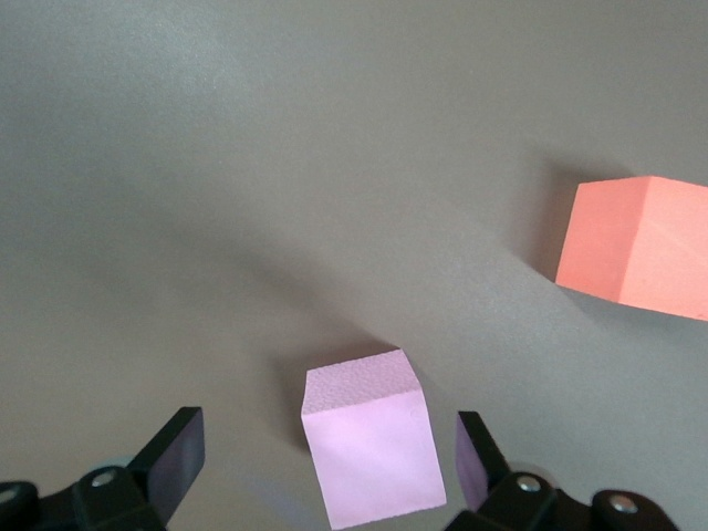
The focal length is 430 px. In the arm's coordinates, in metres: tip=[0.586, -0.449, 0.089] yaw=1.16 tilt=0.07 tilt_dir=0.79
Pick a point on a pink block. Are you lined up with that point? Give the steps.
Pink block: pixel (365, 412)
Where the gripper would land: (329, 356)
Gap right in the image ≈ 0.016 m
Gap up in the image ≈ -0.009 m
Image right, in the arm's axes = (cos(yaw), sin(yaw)) = (cos(1.16), sin(1.16)) = (0.399, 0.917)
Image up, in the arm's axes = (-sin(yaw), cos(yaw)) = (-0.917, 0.399)
Move = gap right · image right + gap up · image up = 0.016 · (0.399, 0.917) + (-0.009) · (-0.917, 0.399) = (0.015, 0.011) m
Target = tip + move = (0.586, -0.449) + (0.015, 0.011) = (0.601, -0.438) m
Distance to move = √(0.015² + 0.011²) = 0.019 m
Lined up (within 0.02 m)? 0.019 < 0.02, so yes
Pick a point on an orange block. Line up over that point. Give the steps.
Orange block: pixel (635, 249)
Where the gripper would land: (329, 356)
Gap right in the image ≈ 0.145 m
Gap up in the image ≈ 0.064 m
Image right, in the arm's axes = (cos(yaw), sin(yaw)) = (cos(1.16), sin(1.16)) = (0.399, 0.917)
Image up, in the arm's axes = (-sin(yaw), cos(yaw)) = (-0.917, 0.399)
Move = gap right · image right + gap up · image up = 0.145 · (0.399, 0.917) + 0.064 · (-0.917, 0.399) = (-0.001, 0.159) m
Target = tip + move = (0.586, -0.449) + (-0.001, 0.159) = (0.585, -0.290) m
Distance to move = √((-0.001)² + 0.159²) = 0.159 m
Lined up already (within 0.02 m)? 0.159 ≥ 0.02, so no
